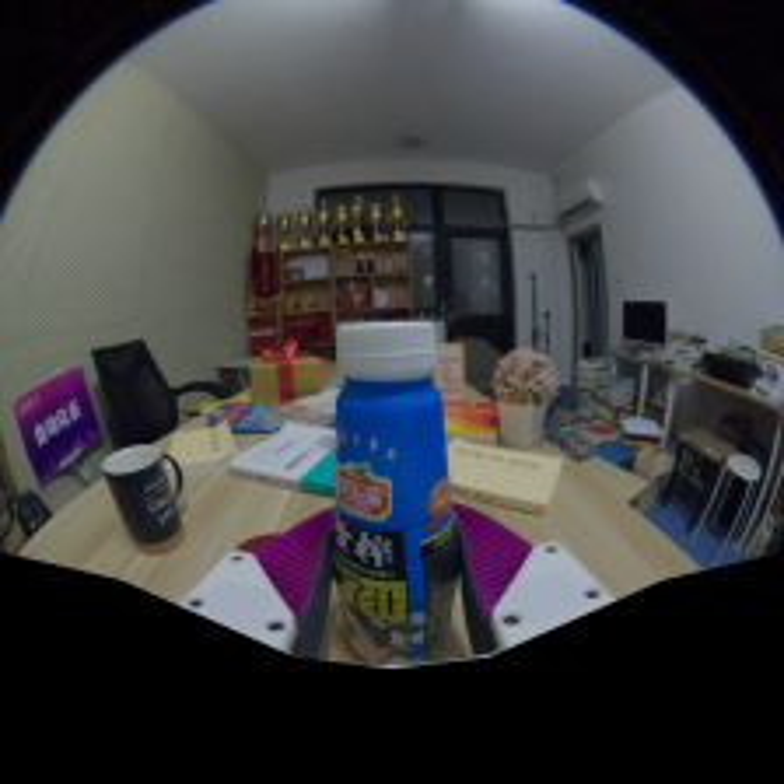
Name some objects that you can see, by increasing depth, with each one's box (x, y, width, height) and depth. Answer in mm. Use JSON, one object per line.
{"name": "beige notebook", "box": [448, 438, 116, 76], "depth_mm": 376}
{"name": "white book", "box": [228, 424, 108, 62], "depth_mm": 448}
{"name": "beige notebook", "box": [168, 424, 70, 48], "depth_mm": 458}
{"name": "gold gift box", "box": [252, 357, 70, 45], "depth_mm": 796}
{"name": "white book", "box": [620, 416, 42, 22], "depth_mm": 1426}
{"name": "white air conditioner", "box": [556, 178, 50, 42], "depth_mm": 2176}
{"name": "gold trophy", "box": [256, 214, 17, 38], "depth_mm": 2870}

